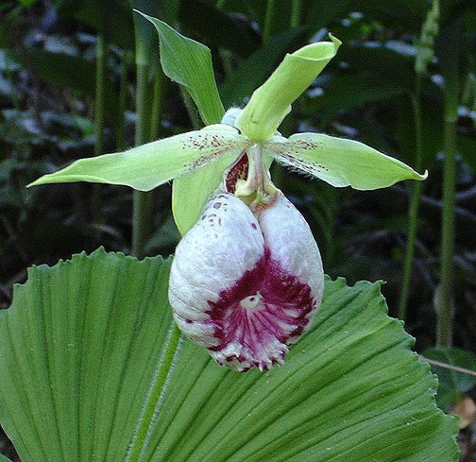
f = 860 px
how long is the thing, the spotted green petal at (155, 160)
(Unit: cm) 5.4 cm
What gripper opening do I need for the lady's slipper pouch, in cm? 3.6 cm
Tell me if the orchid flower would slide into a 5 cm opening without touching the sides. nope
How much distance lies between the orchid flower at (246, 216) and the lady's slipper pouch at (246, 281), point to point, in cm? 1.6 cm
